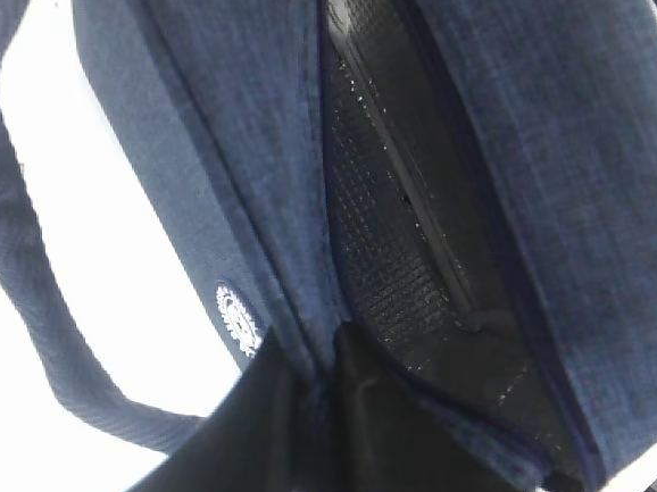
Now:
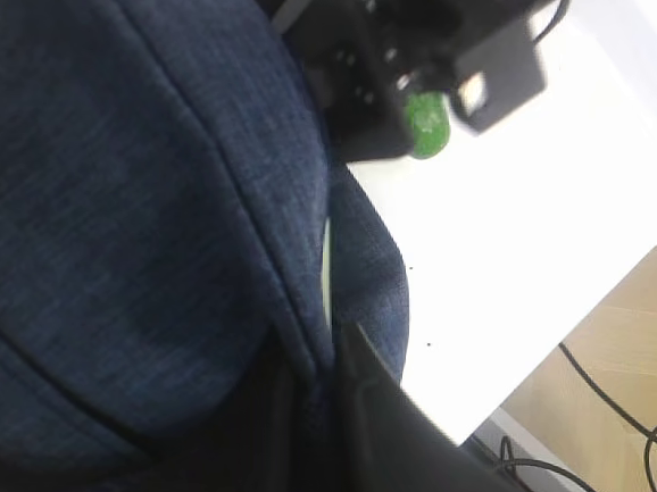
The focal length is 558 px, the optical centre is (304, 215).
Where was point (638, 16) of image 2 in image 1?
out of view
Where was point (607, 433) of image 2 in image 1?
out of view
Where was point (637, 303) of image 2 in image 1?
out of view
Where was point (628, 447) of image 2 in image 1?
out of view
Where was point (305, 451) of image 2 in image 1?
moved
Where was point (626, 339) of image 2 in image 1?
out of view
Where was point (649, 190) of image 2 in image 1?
out of view
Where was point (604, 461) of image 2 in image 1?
out of view
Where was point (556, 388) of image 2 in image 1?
out of view
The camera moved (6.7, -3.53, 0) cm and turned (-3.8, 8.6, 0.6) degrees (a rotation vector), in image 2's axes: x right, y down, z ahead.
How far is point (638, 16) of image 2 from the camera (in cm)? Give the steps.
Same point in image 1: out of view, so can't triangulate
Depth by eye ≈ 42.2 cm
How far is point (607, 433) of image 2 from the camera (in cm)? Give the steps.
Same point in image 1: out of view, so can't triangulate
Depth by eye ≈ 136.9 cm
